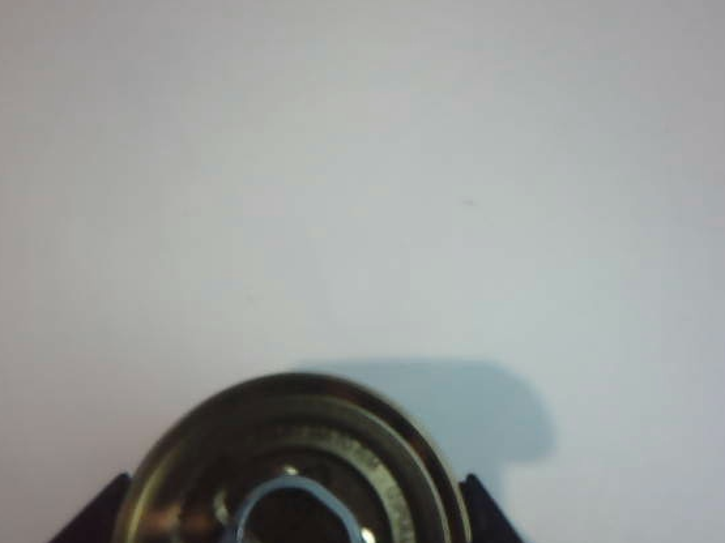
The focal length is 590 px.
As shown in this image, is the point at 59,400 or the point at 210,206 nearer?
the point at 59,400

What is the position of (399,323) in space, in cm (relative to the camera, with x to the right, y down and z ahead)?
(1.2, 1.7, 19.8)

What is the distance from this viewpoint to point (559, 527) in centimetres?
16.4

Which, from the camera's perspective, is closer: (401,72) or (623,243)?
(623,243)

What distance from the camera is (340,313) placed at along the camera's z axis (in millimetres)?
202

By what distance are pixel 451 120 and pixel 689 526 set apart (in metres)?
0.158

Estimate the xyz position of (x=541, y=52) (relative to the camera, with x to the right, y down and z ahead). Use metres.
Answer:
(0.075, -0.091, 0.249)

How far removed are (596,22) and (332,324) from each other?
0.569 feet

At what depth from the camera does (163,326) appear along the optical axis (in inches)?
8.15

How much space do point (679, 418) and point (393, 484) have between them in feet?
0.391

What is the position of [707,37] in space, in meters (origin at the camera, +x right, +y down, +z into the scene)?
(0.140, -0.095, 0.243)

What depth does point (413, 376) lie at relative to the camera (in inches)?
7.43

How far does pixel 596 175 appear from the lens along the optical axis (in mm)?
217

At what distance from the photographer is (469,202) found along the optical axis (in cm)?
21.8

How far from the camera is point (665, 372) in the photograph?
0.181 metres

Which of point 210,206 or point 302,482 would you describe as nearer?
point 302,482

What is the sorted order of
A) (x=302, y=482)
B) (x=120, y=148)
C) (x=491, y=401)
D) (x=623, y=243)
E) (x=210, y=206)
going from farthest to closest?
(x=120, y=148) > (x=210, y=206) > (x=623, y=243) > (x=491, y=401) > (x=302, y=482)

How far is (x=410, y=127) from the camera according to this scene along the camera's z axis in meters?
0.238

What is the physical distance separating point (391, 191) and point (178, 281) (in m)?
0.085

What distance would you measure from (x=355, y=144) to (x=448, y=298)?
0.077 m

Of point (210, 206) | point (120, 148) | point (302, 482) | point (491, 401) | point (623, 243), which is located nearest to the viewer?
point (302, 482)

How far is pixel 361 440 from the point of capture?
9.6 centimetres

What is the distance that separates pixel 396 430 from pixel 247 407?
0.082 feet
